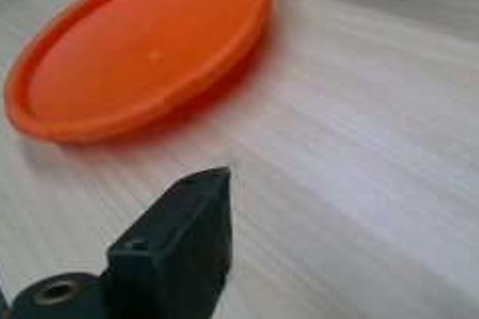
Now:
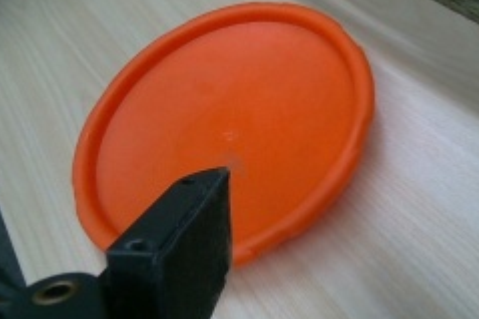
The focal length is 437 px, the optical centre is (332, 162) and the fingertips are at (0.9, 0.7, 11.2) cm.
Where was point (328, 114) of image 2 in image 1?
[236, 19]
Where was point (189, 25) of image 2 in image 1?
out of view
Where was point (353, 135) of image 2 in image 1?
[251, 19]
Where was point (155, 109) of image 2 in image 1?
[83, 47]
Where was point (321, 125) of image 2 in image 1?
[231, 28]
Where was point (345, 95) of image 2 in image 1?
[250, 4]
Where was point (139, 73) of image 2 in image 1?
[66, 25]
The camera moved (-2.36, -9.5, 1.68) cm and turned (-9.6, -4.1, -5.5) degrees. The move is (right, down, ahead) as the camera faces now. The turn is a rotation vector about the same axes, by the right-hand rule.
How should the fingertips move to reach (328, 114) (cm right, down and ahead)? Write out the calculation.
In image 1: (236, 19)
Lens distortion: small
Without the rotation = (236, 19) rotated by (9.6, 4.1, 5.5) degrees = (281, -73)
Disparity in y = -73 - 114 = -187 px
Pixels from centre = -73 - 162 = -235 px
Depth = (focal length * move down - pixels from centre * move ahead) / disparity = (437 * (-9.5) - (-235) * 1.68) / (-187) = (-4151.5 - (-394.8)) / (-187) = -3756.7 / (-187) = 20.1 cm
Right of the camera = (x - centre x) * depth / focal length = (328 - 332) * 20.1 / 437 = -0.2 cm
Down from the camera = (y - centre y) * depth / focal length = (114 - 162) * 20.1 / 437 = -2.2 cm
From the fingertips = (right, down, depth) - fingertips = (-0.2, -2.2, 20.1) - (0.9, 0.7, 11.2) = (-1.1, -2.9, 8.9) cm
Between the fingers? no
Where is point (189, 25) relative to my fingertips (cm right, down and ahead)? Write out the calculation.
In image 1: out of view, so can't triangulate
Depth by eye ~ 24.2 cm
Right of the camera = (x - centre x) * depth / focal length = (189 - 332) * 24.2 / 437 = -7.9 cm
Down from the camera = (y - centre y) * depth / focal length = (25 - 162) * 24.2 / 437 = -7.6 cm
From the fingertips = (right, down, depth) - fingertips = (-7.9, -7.6, 24.2) - (0.9, 0.7, 11.2) = (-8.8, -8.3, 13.0) cm
Between the fingers? no
